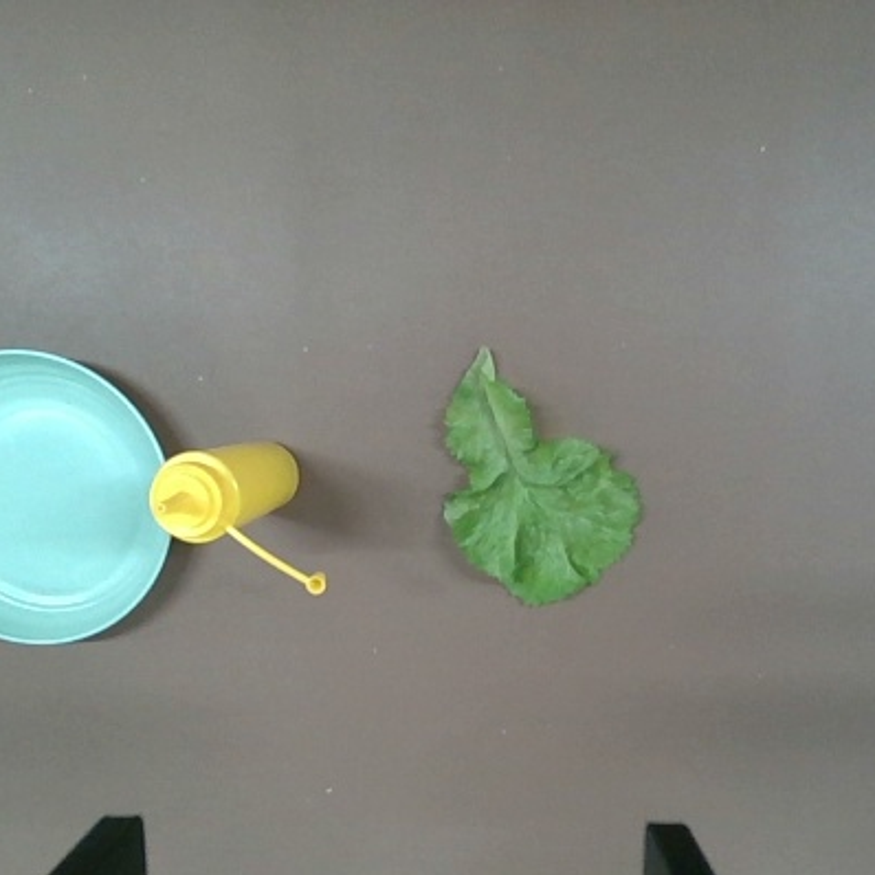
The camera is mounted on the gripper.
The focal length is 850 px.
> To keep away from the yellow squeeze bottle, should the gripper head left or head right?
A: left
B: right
B
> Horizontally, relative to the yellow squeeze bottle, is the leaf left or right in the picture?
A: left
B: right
B
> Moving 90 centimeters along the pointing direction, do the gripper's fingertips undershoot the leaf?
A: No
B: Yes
A
